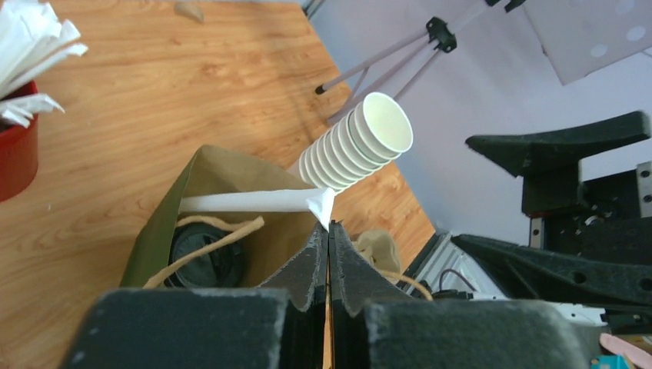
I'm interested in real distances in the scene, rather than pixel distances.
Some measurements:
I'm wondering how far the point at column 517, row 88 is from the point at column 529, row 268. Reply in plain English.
~590 millimetres
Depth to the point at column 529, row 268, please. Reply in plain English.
It's 233 millimetres away.
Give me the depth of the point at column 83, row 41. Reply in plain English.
It's roughly 485 millimetres from the lens.
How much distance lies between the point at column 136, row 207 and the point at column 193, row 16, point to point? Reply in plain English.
396 millimetres
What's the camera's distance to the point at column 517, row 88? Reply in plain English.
About 695 millimetres.
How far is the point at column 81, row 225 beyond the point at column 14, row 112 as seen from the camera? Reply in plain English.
Around 166 millimetres, I think.
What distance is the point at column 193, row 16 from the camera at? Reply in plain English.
It's 628 millimetres away.
